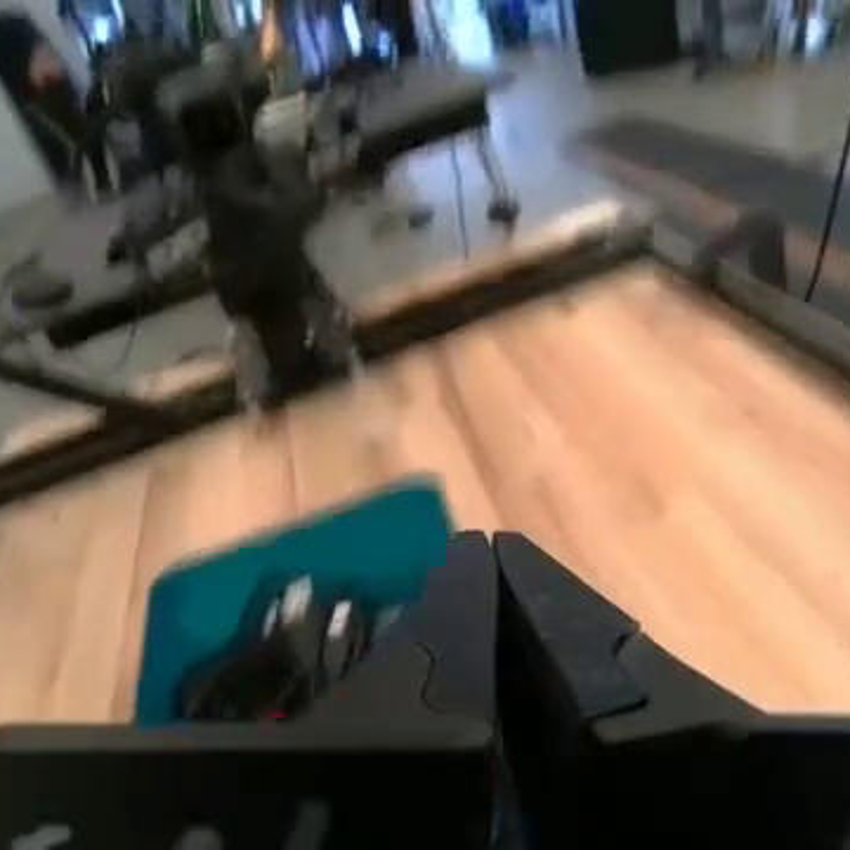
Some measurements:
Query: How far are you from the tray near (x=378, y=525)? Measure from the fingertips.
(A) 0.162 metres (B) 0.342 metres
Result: B
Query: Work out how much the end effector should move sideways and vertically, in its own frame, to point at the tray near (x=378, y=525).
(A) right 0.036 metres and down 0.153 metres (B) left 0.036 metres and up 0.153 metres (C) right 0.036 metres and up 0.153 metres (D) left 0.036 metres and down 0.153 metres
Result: D
